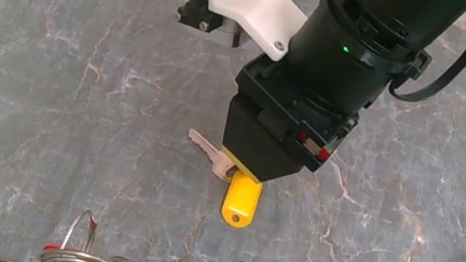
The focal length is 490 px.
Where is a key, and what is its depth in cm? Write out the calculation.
Location: (224, 172)
Endpoints: (188, 133), (230, 174)
Size in pixels = √((230 - 188)² + (174 - 133)²) = 59 px
Real size ≈ 4.6 cm
Distance = focal length × real size / size in pixels = 490 × 4.6 / 59 = 38.2 cm
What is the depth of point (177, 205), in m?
0.33
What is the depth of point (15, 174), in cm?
30.9
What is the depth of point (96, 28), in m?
0.41
